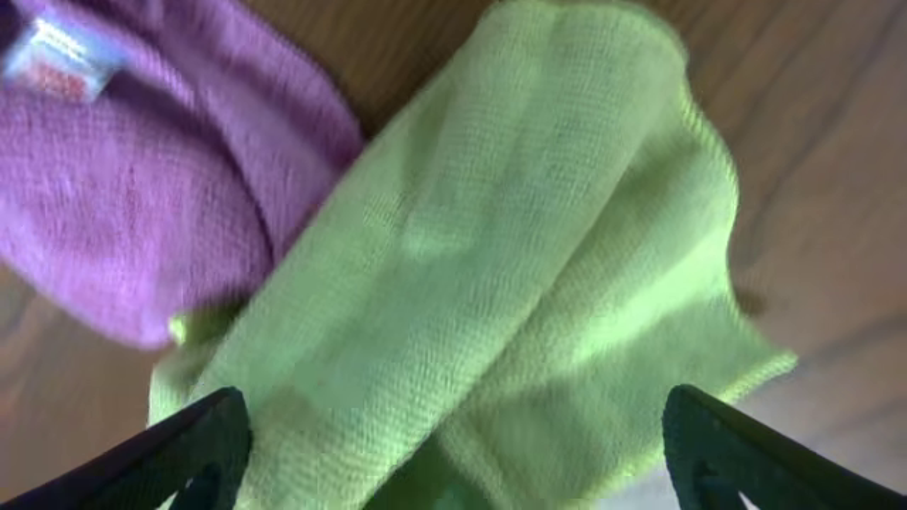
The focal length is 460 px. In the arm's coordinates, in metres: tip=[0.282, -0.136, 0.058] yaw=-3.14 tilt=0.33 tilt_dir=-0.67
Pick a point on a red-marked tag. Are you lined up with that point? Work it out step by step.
Red-marked tag: pixel (60, 57)
Where the gripper would land: (464, 387)
Error right in the image ≈ -0.124 m
Error up in the image ≈ 0.080 m
Image right, in the arm's axes = (cos(yaw), sin(yaw)) = (cos(-3.14), sin(-3.14)) = (-1.000, -0.002)
Image up, in the arm's axes = (-sin(yaw), cos(yaw)) = (0.002, -1.000)
Move = error right × image right + error up × image up = -0.124 × (-1.000, -0.002) + 0.080 × (0.002, -1.000) = (0.124, -0.080) m
New position = tip + move = (0.282, -0.136) + (0.124, -0.080) = (0.406, -0.216) m
Distance to move = √(0.124² + (-0.080)²) = 0.148 m
Lined up (within 0.02 m)? 0.148 ≥ 0.02, so no
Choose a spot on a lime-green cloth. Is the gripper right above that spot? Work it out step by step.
Lime-green cloth: pixel (495, 255)
Where the gripper would land: (464, 387)
Error right in the image ≈ 0.004 m
Error up in the image ≈ 0.029 m
Image right, in the arm's axes = (cos(yaw), sin(yaw)) = (cos(-3.14), sin(-3.14)) = (-1.000, -0.002)
Image up, in the arm's axes = (-sin(yaw), cos(yaw)) = (0.002, -1.000)
Move = error right × image right + error up × image up = 0.004 × (-1.000, -0.002) + 0.029 × (0.002, -1.000) = (-0.004, -0.029) m
New position = tip + move = (0.282, -0.136) + (-0.004, -0.029) = (0.278, -0.165) m
Distance to move = √((-0.004)² + (-0.029)²) = 0.029 m
Lined up (within 0.02 m)? 0.029 ≥ 0.02, so no
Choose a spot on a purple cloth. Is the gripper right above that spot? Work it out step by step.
Purple cloth: pixel (128, 169)
Where the gripper would land: (464, 387)
Error right in the image ≈ -0.109 m
Error up in the image ≈ 0.048 m
Image right, in the arm's axes = (cos(yaw), sin(yaw)) = (cos(-3.14), sin(-3.14)) = (-1.000, -0.002)
Image up, in the arm's axes = (-sin(yaw), cos(yaw)) = (0.002, -1.000)
Move = error right × image right + error up × image up = -0.109 × (-1.000, -0.002) + 0.048 × (0.002, -1.000) = (0.109, -0.048) m
New position = tip + move = (0.282, -0.136) + (0.109, -0.048) = (0.391, -0.184) m
Distance to move = √(0.109² + (-0.048)²) = 0.119 m
Lined up (within 0.02 m)? 0.119 ≥ 0.02, so no
